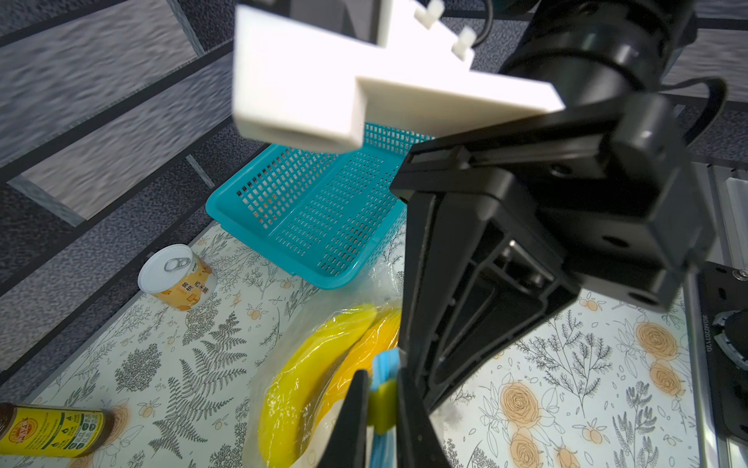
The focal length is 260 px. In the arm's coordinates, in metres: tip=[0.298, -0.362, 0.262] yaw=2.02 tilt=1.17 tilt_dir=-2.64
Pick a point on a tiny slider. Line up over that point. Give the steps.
Tiny slider: at (384, 400)
Spot straight below the gripper: (378, 381)
Offset right in the picture: about 0.003 m
Offset up in the picture: about -0.007 m
Picture right, in the arm's axes = (cos(yaw), sin(yaw)) = (cos(2.02), sin(2.02)) = (-0.434, 0.901)
Picture up, in the arm's axes = (-sin(yaw), cos(yaw)) = (-0.901, -0.434)
Move = offset right * picture right + offset up * picture up = 0.003 * (-0.434, 0.901) + (-0.007) * (-0.901, -0.434) = (0.005, 0.006) m
Target = tip + move = (0.298, -0.362) + (0.005, 0.006) = (0.303, -0.356) m
Length of the move = sqrt(0.005^2 + 0.006^2) = 0.008 m
Lined up to begin with (within 0.02 m)? 0.008 < 0.02, so yes
